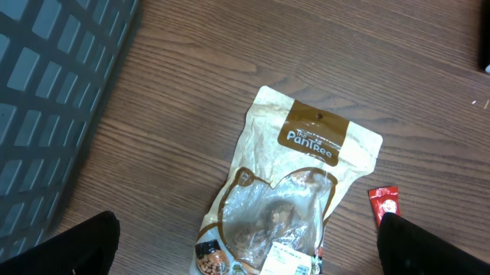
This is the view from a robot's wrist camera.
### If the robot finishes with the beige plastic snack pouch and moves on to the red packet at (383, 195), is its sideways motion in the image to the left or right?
right

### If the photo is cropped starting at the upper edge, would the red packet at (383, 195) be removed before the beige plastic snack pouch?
no

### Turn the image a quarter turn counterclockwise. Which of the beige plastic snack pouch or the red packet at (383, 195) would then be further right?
the red packet

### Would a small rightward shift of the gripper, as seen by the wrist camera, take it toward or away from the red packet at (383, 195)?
toward

